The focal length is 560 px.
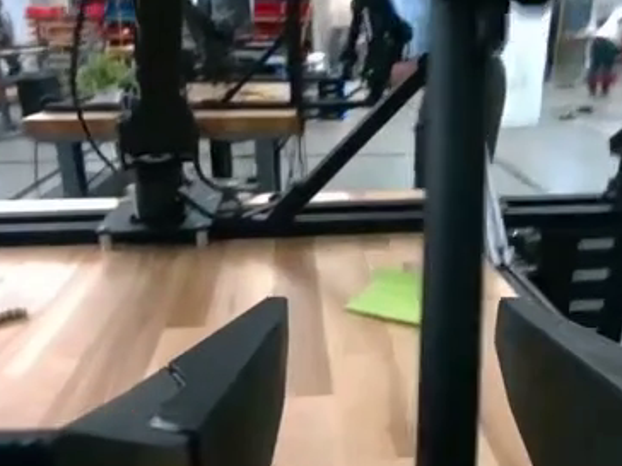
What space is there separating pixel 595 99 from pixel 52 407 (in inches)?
204.20

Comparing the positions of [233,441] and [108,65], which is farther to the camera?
[108,65]

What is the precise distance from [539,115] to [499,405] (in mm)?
4759

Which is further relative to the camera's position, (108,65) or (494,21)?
(108,65)

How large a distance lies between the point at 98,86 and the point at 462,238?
2.011m

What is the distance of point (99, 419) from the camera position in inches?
2.51

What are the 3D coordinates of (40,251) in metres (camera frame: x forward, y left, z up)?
(0.646, 0.304, -0.021)

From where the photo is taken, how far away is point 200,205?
669 millimetres

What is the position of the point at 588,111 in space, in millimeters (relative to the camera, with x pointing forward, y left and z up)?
(4651, -2434, 1064)

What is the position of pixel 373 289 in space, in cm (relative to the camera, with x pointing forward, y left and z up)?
(53.0, -6.1, -5.4)

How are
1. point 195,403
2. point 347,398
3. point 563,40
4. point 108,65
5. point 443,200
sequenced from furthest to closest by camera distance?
point 563,40, point 108,65, point 347,398, point 443,200, point 195,403

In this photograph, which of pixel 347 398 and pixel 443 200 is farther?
pixel 347 398

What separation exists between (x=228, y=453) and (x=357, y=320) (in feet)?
1.354

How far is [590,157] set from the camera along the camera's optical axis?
12.361 feet

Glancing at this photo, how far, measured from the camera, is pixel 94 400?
38.6 centimetres

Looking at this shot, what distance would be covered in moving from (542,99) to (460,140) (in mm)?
5018

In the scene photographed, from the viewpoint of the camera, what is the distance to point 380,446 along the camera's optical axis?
33.1 centimetres

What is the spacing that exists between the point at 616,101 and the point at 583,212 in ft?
15.431

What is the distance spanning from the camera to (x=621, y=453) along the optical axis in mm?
65

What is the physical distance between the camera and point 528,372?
8.9cm

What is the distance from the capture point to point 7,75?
529.0 centimetres

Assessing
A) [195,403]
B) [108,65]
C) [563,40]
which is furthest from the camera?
[563,40]

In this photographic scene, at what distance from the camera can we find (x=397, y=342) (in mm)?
441
